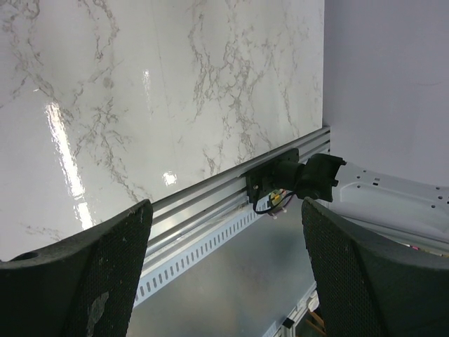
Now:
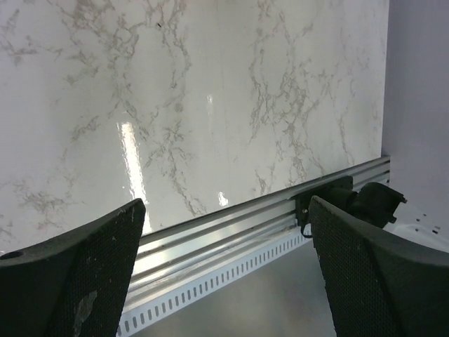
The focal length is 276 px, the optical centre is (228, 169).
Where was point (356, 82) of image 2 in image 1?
[298, 53]
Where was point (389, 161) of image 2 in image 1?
[329, 131]
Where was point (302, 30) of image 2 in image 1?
out of view
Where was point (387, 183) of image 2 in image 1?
[329, 152]
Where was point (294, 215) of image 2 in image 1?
[245, 192]
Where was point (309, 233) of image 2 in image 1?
[261, 209]
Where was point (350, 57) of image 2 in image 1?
[291, 26]
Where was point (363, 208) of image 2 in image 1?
[312, 179]
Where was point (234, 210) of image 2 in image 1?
[185, 194]
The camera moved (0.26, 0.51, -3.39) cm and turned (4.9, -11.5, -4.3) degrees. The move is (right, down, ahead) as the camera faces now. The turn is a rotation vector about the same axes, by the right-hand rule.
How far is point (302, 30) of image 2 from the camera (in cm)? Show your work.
In image 1: out of view, so can't triangulate
Estimated depth ≈ 50.4 cm
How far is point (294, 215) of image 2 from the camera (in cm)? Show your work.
In image 1: (245, 192)
Lens distortion: small
Corrected for the turn = (245, 192) rotated by (-4.9, 11.5, 4.3) degrees = (300, 221)
Parallax in x = 300 − 294 = 6 px, too small to triangulate
Estimated depth ≈ 56.6 cm
